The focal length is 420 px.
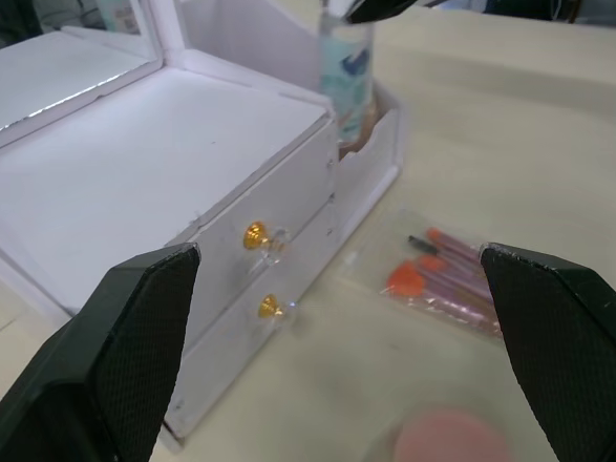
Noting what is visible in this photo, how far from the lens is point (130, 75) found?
0.25 m

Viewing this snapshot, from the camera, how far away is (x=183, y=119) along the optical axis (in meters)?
0.22

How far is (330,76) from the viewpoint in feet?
0.83

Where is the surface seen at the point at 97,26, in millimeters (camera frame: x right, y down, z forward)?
(-145, -140, 276)

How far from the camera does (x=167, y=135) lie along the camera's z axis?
0.21 meters

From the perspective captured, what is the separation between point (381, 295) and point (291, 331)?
65 millimetres

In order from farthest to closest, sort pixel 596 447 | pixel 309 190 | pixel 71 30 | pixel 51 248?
pixel 71 30
pixel 309 190
pixel 51 248
pixel 596 447

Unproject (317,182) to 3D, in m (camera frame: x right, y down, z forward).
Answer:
(0.005, -0.028, 0.232)

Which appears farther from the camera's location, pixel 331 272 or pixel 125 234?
pixel 331 272

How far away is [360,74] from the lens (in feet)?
0.83

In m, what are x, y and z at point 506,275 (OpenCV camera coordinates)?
(0.043, 0.010, 0.091)

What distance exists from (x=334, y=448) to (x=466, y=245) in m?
0.17

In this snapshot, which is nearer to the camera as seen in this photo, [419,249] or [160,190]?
[160,190]

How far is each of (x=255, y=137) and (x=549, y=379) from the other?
0.536 feet

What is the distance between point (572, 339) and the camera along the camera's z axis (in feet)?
0.23

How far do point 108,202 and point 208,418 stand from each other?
0.423 ft

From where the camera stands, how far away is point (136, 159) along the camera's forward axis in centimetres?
19.6

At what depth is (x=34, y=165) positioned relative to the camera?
0.20 m

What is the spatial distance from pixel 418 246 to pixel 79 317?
0.882 ft

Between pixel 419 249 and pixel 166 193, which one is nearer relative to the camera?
pixel 166 193

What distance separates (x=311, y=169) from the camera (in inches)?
8.70

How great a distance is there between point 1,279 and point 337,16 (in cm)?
20.0

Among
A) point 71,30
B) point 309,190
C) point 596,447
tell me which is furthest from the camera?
point 71,30
